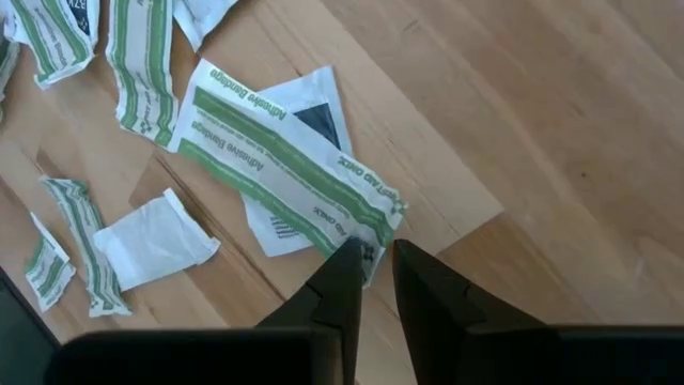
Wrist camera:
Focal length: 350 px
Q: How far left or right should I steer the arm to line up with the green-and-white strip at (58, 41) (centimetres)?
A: left by 13.1
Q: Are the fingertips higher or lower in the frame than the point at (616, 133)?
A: lower
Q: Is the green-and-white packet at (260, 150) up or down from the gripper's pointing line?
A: up
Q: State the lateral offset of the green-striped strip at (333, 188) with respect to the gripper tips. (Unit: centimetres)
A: left by 1.5
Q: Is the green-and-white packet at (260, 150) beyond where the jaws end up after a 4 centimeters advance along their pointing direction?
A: no
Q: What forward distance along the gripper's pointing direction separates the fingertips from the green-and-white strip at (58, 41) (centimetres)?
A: 5.8
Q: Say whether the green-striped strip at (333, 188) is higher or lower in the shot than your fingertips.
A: higher
